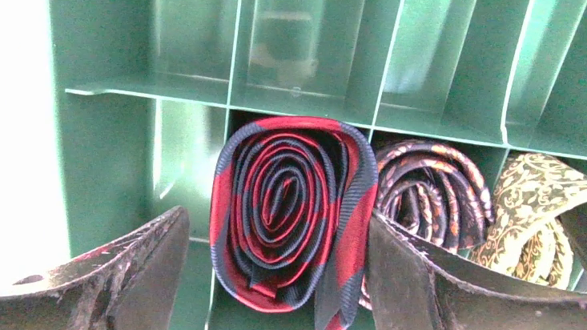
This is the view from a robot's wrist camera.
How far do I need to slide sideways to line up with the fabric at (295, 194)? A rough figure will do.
Right by 1 cm.
